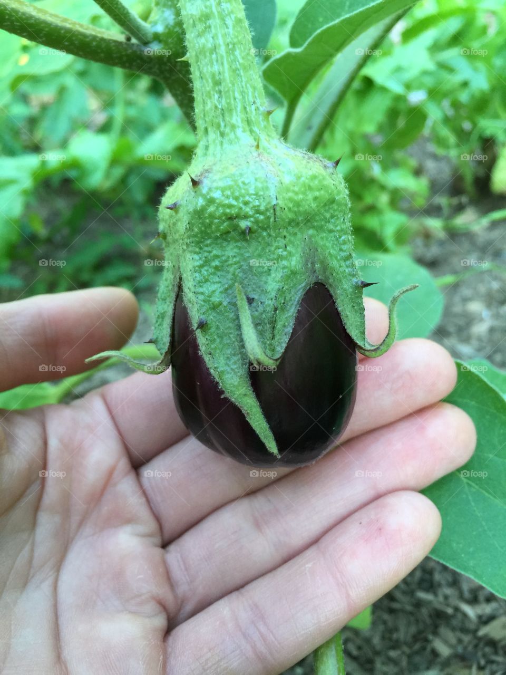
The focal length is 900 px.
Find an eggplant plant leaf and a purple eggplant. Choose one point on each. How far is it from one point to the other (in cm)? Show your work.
Eggplant plant leaf: pixel (337, 86), depth ≈ 29.3 cm
Purple eggplant: pixel (278, 392), depth ≈ 22.7 cm
Gap across the image ≈ 9.8 cm
Depth gap = 29.3 − 22.7 = 6.6 cm
Total distance = √(gap across the image² + depth gap²) = √(9.8² + 6.6²) = 11.8 cm
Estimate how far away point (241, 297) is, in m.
0.222
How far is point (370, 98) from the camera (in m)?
0.382
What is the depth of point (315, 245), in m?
0.231
